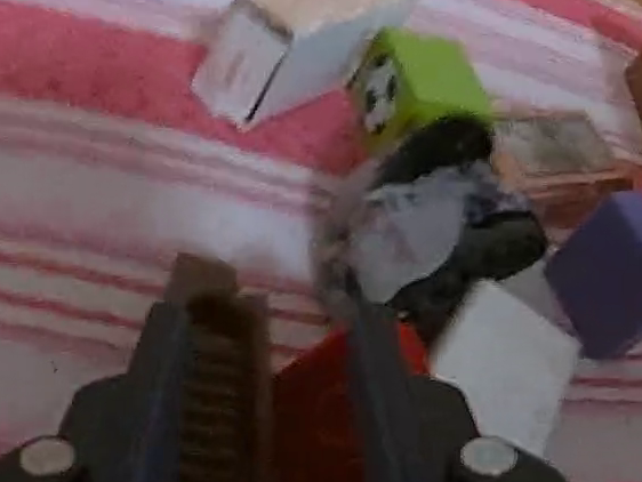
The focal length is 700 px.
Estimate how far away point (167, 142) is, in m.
0.21
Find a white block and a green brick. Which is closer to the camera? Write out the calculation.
White block: pixel (504, 375), depth ≈ 15.7 cm
Green brick: pixel (424, 87), depth ≈ 21.5 cm
Depths: 15.7 < 21.5
Closer to the camera: white block
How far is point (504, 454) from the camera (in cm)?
7.7
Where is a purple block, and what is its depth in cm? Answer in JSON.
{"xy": [622, 275], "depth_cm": 18.8}
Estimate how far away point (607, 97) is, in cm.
33.2
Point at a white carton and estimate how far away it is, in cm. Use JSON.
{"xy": [303, 43], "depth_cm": 19.8}
